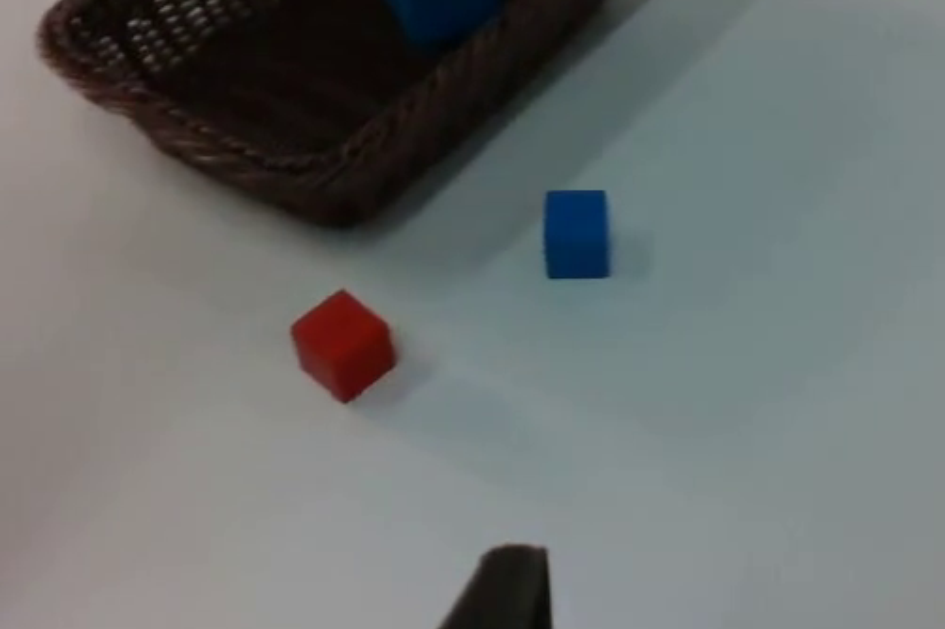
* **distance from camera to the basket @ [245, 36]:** 61 cm.
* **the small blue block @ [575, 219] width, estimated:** 3 cm.
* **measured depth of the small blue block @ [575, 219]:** 50 cm.
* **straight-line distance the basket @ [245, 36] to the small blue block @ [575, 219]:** 23 cm.
